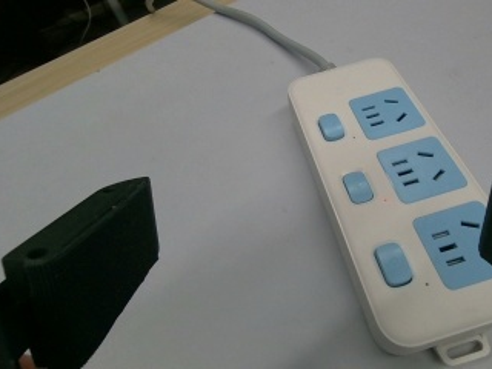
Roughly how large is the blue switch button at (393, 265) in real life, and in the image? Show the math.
Actual span ≈ 1.8 cm
Endpoints: (385, 245), (402, 285)
Span in the image = √((402 − 385)² + (285 − 245)²) = 43 px
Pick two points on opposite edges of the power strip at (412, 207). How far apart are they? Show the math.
Actual span ≈ 7.1 cm
Endpoints: (338, 240), (473, 181)
Span in the image = √((473 − 338)² + (240 − 181)²) = 147 px
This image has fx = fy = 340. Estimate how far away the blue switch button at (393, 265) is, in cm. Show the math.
Depth = focal length × actual span ÷ span in the image = 340 × 1.8 ÷ 43 = 14.2 cm
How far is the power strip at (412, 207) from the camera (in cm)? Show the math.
Depth = focal length × actual span ÷ span in the image = 340 × 7.1 ÷ 147 = 16.4 cm
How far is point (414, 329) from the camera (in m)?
0.13
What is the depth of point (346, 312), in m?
0.16
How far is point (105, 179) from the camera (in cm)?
23.0
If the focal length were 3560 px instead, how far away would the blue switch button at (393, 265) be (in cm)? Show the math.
Depth = focal length × actual span ÷ span in the image = 3560 × 1.8 ÷ 43 = 149.0 cm
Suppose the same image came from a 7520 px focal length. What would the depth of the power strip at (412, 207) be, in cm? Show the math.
Depth = focal length × actual span ÷ span in the image = 7520 × 7.1 ÷ 147 = 363.2 cm
